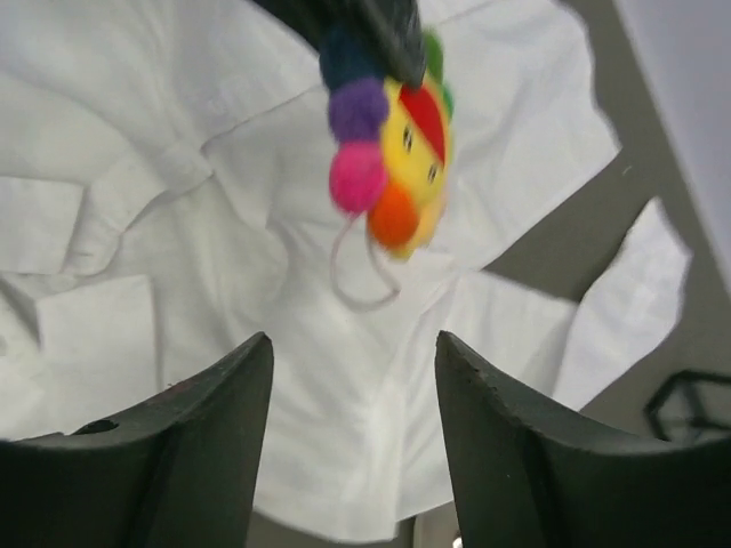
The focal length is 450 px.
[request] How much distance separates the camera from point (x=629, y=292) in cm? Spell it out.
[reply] Forty-five centimetres.
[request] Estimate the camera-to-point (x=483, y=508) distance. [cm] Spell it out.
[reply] Nine centimetres.
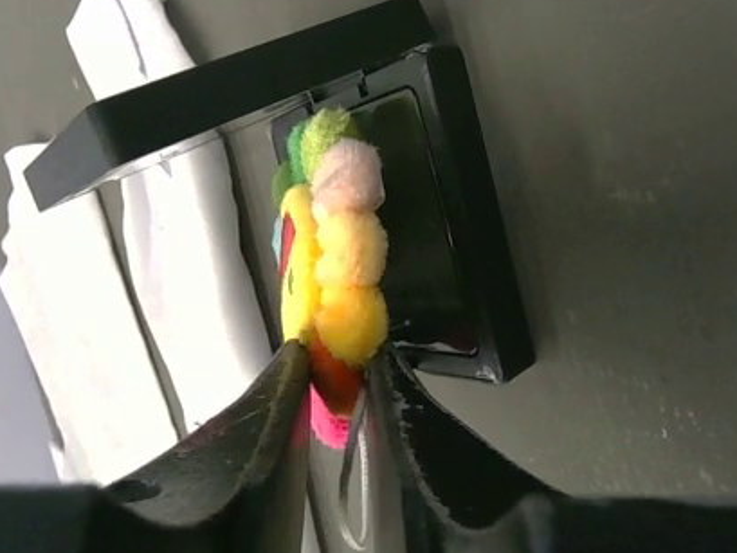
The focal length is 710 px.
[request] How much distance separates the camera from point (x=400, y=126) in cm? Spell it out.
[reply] Fourteen centimetres.
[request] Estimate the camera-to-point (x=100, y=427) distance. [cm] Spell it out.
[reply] Forty-seven centimetres.
